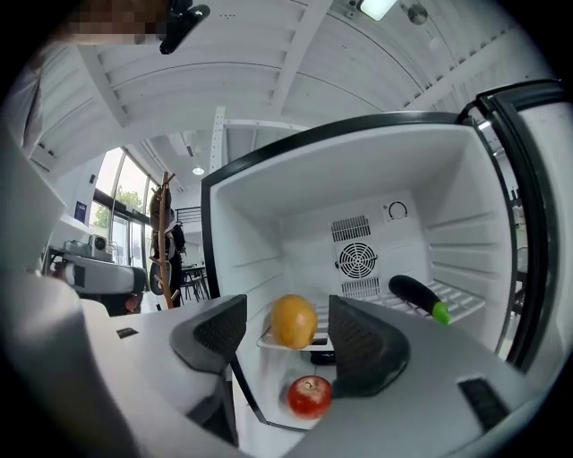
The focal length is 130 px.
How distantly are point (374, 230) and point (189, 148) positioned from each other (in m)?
5.369

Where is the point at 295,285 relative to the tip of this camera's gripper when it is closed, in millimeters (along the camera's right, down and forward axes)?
(27, 93, 221)

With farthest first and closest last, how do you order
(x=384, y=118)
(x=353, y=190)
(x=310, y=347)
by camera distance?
(x=353, y=190), (x=310, y=347), (x=384, y=118)

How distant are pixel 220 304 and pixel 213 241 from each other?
0.109 metres

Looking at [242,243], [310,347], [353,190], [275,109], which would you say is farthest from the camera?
[275,109]

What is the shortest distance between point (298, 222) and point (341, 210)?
4.26 inches

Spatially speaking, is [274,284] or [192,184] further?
[192,184]

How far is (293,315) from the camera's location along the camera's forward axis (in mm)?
154

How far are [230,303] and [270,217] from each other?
241 mm

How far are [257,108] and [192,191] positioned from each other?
234.99 inches

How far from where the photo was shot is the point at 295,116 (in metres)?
1.470

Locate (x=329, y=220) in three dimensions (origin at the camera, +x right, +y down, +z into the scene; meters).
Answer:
(0.103, -0.019, 0.315)

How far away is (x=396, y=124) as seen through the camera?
0.098 metres

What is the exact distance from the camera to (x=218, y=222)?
164 millimetres

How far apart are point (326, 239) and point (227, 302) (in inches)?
10.81

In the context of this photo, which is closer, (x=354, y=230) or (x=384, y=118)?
(x=384, y=118)

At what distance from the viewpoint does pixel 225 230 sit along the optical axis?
171 mm

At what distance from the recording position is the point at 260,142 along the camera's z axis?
0.823 meters

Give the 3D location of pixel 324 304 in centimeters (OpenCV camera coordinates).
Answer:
(9.1, 18.5, 29.6)

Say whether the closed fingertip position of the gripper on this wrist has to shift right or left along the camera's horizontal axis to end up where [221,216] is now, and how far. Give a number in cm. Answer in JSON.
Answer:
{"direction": "left", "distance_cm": 8.0}

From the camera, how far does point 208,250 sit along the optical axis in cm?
16.0

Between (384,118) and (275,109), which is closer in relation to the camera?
(384,118)

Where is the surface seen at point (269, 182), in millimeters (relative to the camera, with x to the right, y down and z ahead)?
(-23, -61, 171)

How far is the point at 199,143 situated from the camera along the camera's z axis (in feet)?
11.265

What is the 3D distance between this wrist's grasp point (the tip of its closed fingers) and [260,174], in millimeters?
129

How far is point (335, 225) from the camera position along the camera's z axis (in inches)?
12.20

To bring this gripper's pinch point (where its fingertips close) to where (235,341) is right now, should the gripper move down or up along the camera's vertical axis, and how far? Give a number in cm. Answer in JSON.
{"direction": "down", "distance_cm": 2.1}
